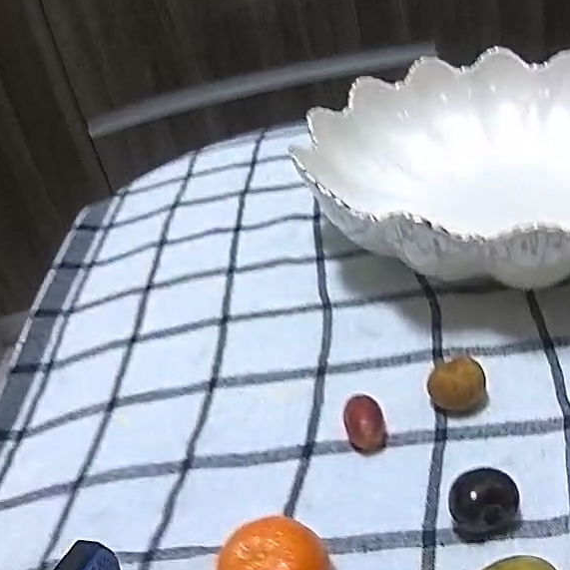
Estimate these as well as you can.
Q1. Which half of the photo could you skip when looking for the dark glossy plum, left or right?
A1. left

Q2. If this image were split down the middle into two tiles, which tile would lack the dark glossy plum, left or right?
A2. left

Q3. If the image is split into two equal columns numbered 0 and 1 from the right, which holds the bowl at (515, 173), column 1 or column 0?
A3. column 0

